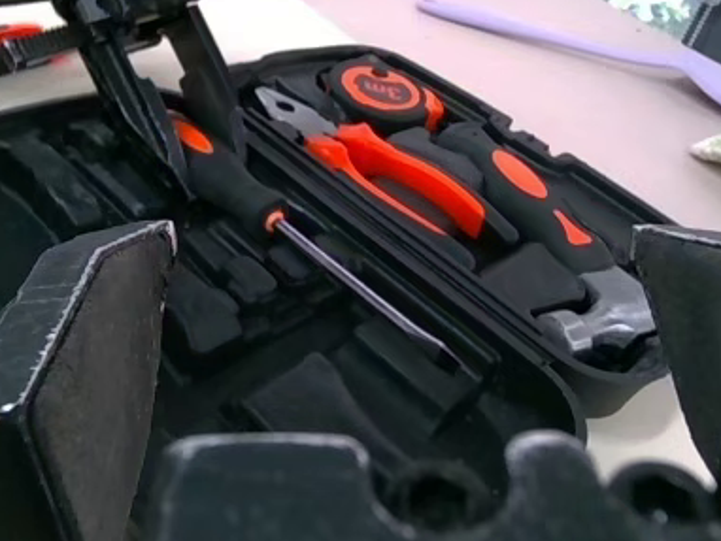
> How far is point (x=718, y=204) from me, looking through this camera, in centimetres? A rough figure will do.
45 cm.
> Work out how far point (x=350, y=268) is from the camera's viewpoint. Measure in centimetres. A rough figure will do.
29 cm.
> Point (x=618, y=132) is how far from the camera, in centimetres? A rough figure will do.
51 cm.
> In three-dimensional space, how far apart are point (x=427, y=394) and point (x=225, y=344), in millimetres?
69 mm.
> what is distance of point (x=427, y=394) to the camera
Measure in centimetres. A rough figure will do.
25 cm.
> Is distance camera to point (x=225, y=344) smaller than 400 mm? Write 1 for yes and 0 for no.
1
